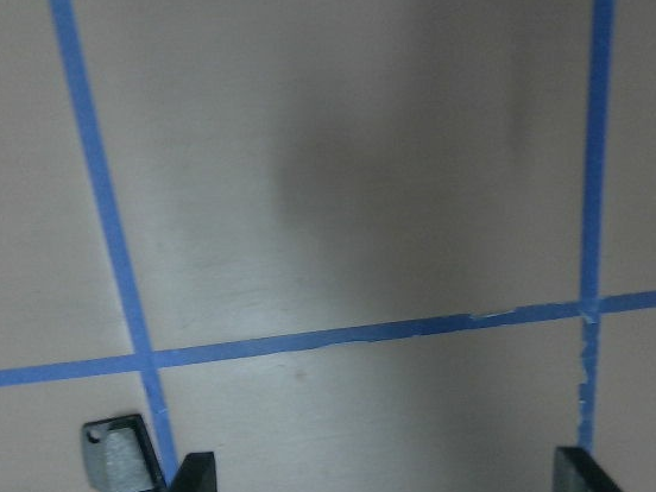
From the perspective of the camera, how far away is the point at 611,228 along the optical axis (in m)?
0.280

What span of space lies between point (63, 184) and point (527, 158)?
22.7 cm

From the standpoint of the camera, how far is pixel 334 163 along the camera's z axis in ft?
0.886

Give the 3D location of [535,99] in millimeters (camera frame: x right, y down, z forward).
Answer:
(98, -70, 262)

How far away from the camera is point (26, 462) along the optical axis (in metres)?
0.317

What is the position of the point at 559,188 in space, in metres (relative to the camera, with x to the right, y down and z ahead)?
(0.115, -0.029, 0.274)

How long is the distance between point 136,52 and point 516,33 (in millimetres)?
174

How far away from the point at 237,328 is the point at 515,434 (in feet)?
0.563

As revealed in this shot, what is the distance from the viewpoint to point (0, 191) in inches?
10.75

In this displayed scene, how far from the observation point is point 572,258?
0.934 ft

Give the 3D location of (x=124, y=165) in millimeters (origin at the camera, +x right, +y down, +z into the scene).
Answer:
(-98, -39, 270)

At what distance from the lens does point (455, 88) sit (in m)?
0.260

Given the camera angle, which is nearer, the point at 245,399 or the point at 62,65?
the point at 62,65

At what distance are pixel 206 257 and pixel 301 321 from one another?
0.197 feet

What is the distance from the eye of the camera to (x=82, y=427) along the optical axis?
0.309 m

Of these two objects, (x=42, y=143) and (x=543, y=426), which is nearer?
(x=42, y=143)

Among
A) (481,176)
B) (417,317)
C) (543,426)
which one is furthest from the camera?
(543,426)

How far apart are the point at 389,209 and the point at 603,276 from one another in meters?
0.120

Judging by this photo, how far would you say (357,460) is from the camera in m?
0.319

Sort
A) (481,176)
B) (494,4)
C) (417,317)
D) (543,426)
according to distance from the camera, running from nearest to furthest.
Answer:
(494,4) < (481,176) < (417,317) < (543,426)

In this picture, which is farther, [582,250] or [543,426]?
[543,426]

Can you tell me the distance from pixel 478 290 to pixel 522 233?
0.121ft

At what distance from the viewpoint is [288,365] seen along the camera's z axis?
0.301 metres
